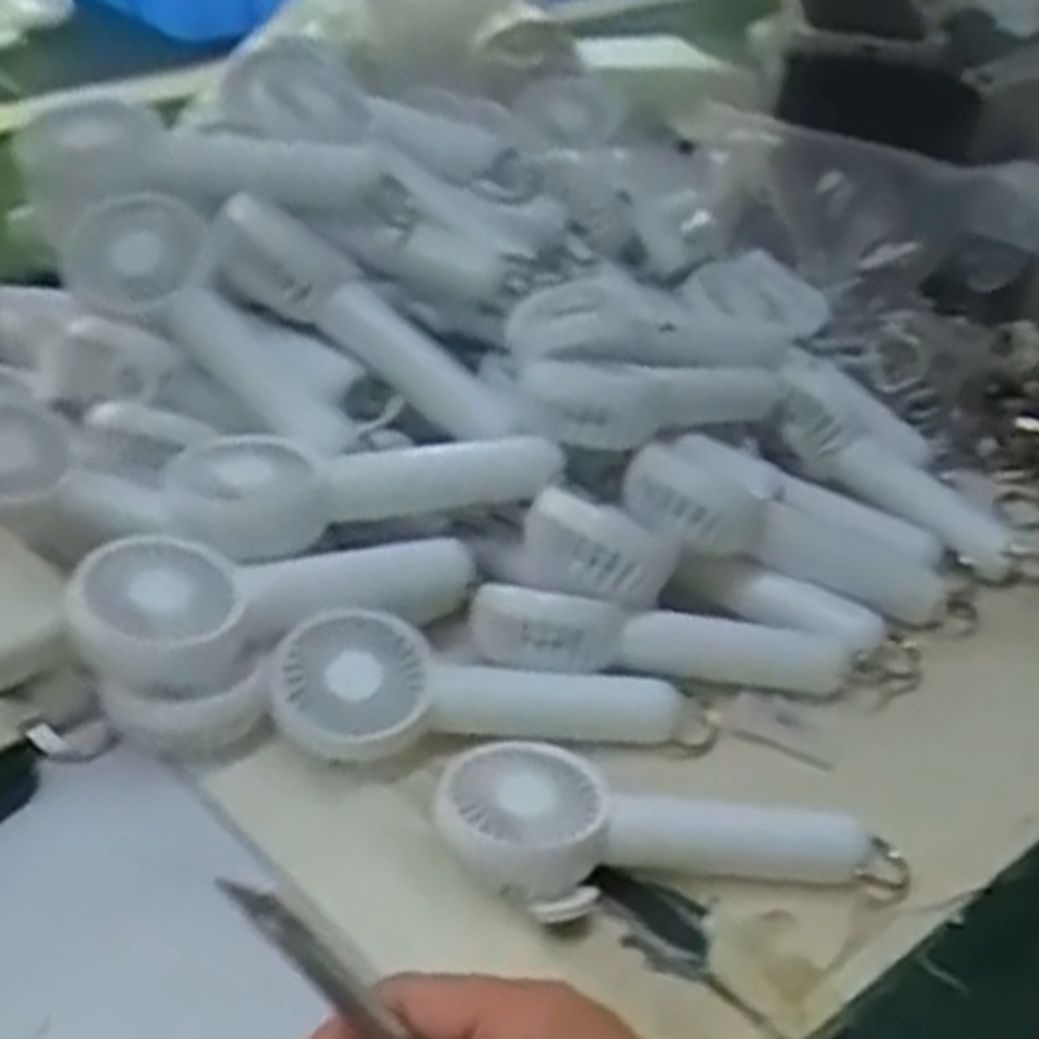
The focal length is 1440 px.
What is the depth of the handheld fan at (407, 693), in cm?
53.3
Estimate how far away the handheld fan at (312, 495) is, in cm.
54.5
